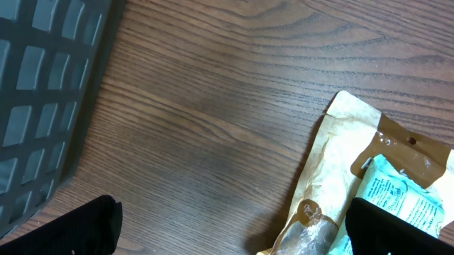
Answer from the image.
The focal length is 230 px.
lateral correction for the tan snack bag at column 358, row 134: Right.
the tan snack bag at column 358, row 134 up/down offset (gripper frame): Down 2.2 cm.
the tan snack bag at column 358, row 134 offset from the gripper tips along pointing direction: 10.9 cm.
